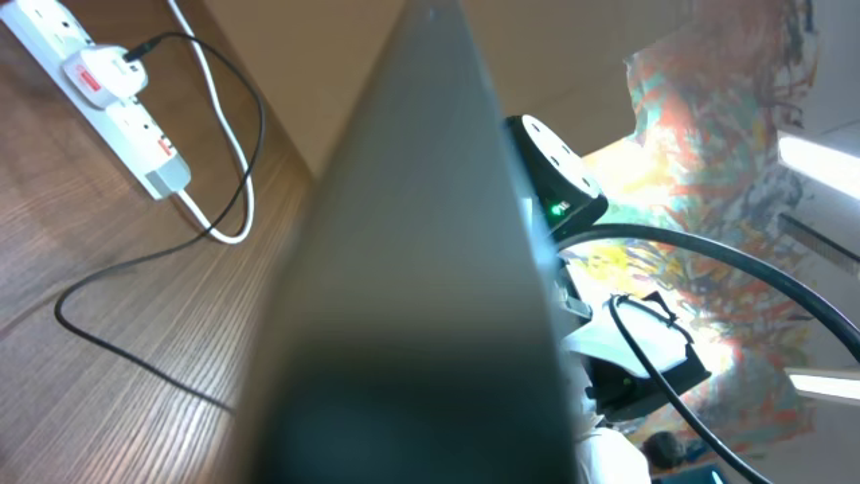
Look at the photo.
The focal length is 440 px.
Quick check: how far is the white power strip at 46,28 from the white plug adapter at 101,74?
The real-world distance between the white power strip at 46,28 and the white plug adapter at 101,74 is approximately 2.4 inches.
